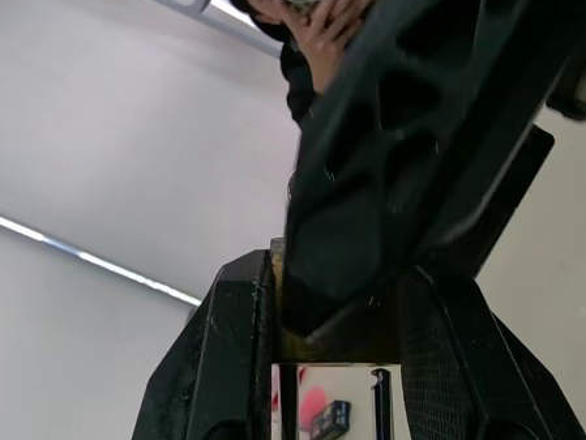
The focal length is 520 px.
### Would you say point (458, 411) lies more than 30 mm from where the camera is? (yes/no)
Yes.

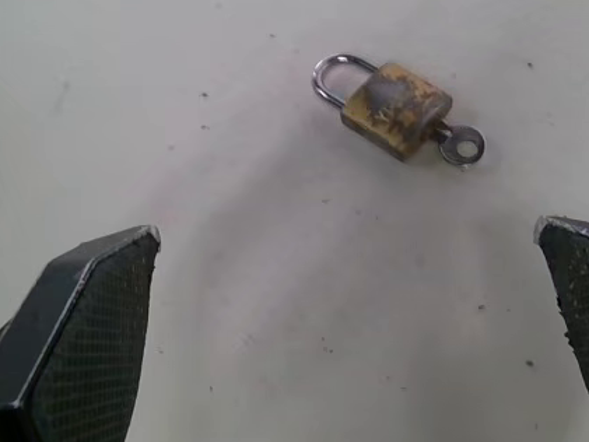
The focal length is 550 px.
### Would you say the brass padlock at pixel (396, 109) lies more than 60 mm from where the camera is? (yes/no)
Yes.

